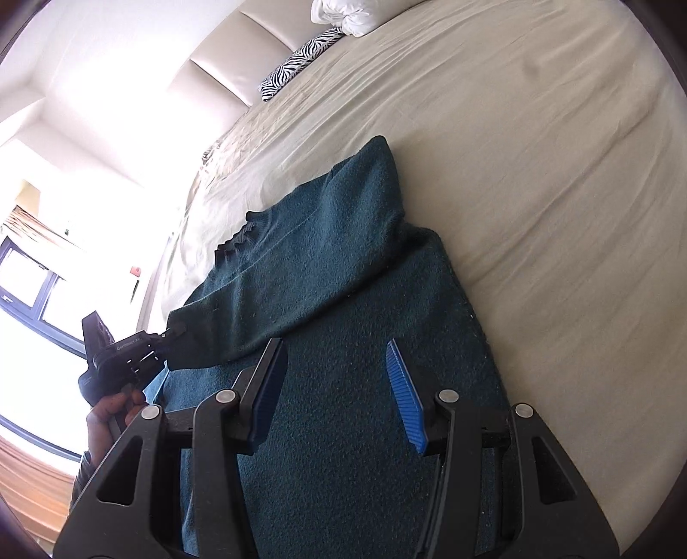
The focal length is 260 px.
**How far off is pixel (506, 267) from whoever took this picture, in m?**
About 0.138 m

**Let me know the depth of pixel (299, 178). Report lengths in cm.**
About 37.2 cm

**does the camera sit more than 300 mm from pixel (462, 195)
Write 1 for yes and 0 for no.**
0

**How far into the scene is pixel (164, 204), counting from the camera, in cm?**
About 201.7 cm

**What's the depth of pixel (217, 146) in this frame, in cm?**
About 145.7 cm

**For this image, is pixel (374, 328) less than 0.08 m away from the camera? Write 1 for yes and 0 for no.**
0

